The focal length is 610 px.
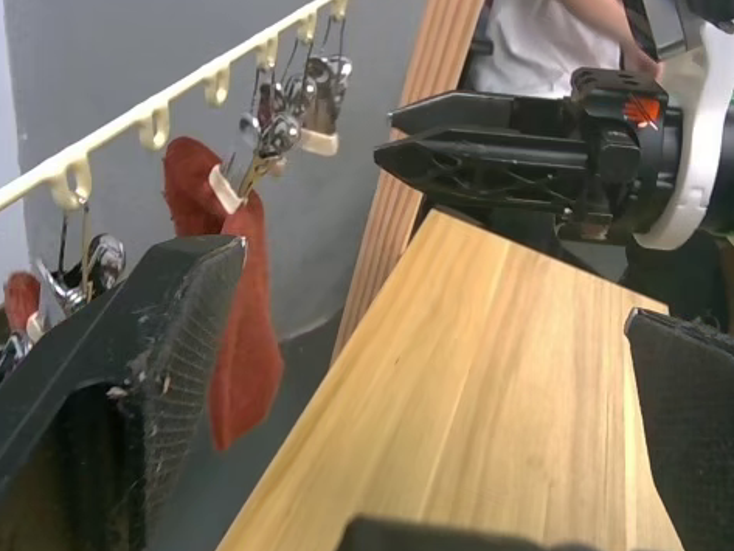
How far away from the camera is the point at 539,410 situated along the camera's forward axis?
0.475m

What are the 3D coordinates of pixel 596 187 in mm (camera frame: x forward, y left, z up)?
(204, -78, 30)

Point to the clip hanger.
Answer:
[149, 115]

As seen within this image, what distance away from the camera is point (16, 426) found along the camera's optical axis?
0.184 feet

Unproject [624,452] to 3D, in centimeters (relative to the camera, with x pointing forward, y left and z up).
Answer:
(43.9, -18.9, -13.0)

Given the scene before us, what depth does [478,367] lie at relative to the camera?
0.519 m

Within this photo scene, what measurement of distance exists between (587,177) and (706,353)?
0.131 m

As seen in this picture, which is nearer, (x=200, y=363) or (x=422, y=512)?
(x=200, y=363)

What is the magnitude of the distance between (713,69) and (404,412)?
34.0cm

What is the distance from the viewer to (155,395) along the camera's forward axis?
0.063 metres

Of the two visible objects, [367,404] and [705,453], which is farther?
[367,404]

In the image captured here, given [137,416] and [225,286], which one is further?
[225,286]

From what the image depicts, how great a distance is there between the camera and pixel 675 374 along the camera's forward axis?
8.7cm

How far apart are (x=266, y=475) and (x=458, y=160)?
0.943 ft

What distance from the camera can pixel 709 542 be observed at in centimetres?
7.5

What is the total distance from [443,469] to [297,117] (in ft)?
0.958

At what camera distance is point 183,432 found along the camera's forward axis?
0.075m

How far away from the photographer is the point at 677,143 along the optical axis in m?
0.204
